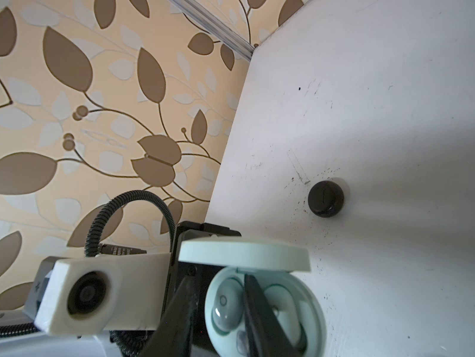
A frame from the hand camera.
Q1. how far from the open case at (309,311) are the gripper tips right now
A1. Something like 4.0 cm.

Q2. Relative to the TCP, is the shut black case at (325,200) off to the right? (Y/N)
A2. Y.

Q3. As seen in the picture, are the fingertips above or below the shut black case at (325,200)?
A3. In the picture, the fingertips are below the shut black case at (325,200).

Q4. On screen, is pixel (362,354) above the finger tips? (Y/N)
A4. N.

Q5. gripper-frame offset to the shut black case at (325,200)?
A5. Go 14.8 cm to the right, 6.7 cm down and 16.7 cm forward.

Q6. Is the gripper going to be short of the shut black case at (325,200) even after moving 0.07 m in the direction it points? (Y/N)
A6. Y.

